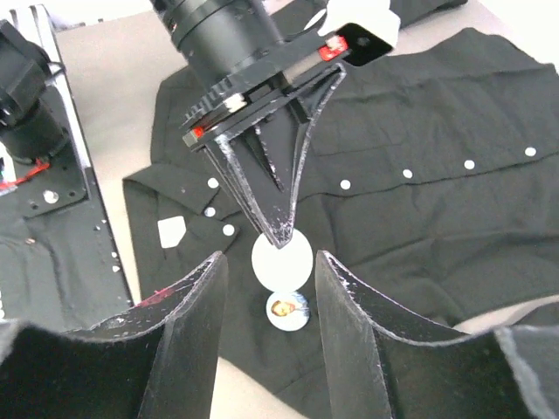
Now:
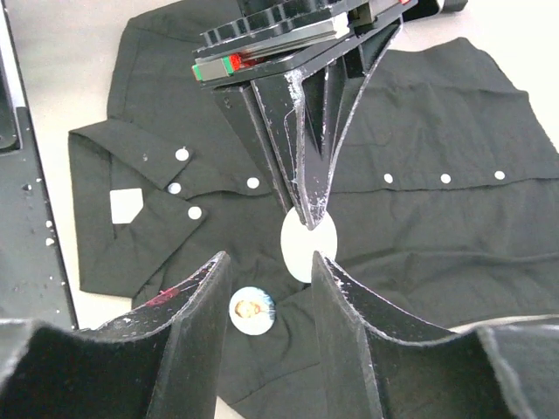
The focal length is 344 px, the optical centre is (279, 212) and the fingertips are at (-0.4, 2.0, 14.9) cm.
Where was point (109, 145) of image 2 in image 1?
[154, 184]
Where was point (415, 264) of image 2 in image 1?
[443, 250]
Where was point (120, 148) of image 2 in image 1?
[162, 186]
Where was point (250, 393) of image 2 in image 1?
[291, 382]
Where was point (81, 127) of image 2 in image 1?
[132, 174]
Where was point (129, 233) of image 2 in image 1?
[176, 254]
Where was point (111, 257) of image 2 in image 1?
[163, 276]
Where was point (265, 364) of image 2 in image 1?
[304, 356]
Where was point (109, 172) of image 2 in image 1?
[156, 206]
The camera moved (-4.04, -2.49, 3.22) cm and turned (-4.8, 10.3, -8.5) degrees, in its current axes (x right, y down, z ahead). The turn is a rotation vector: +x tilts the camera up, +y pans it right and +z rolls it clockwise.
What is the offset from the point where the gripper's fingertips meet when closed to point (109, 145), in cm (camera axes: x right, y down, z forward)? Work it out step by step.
Same point in image 1: (154, 184)
Lens distortion: small
With the camera's turn undone = (154, 184) rotated by (4.8, -10.3, 8.5) degrees = (85, 126)
Parallax in x = 85 - 109 = -24 px
Pixels from centre = 85 - 279 = -194 px
Depth = (focal length × move right - pixels from centre × move ahead) / parallax = (344 × (-4.04) - (-194) × 3.22) / (-24) = (-1389.76 - (-624.68)) / (-24) = -765.08 / (-24) = 31.9 cm
Right of the camera ≈ -15.9 cm
Down from the camera ≈ -6.3 cm
Offset = (right, down, depth) - fingertips = (-15.9, -6.3, 31.9) - (-0.4, 2.0, 14.9) = (-15.5, -8.3, 17.0) cm
Between the fingers? no
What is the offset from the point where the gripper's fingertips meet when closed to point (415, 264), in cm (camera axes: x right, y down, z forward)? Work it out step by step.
Same point in image 1: (443, 250)
Lens distortion: small
With the camera's turn undone = (443, 250) rotated by (4.8, -10.3, 8.5) degrees = (367, 237)
Parallax in x = 367 - 415 = -48 px
Pixels from centre = 367 - 279 = 88 px
Depth = (focal length × move right - pixels from centre × move ahead) / parallax = (344 × (-4.04) - 88 × 3.22) / (-48) = (-1389.76 - 283.36) / (-48) = -1673.12 / (-48) = 34.9 cm
Right of the camera ≈ 13.9 cm
Down from the camera ≈ 5.4 cm
Offset = (right, down, depth) - fingertips = (13.9, 5.4, 34.9) - (-0.4, 2.0, 14.9) = (14.3, 3.4, 20.0) cm
Between the fingers? no
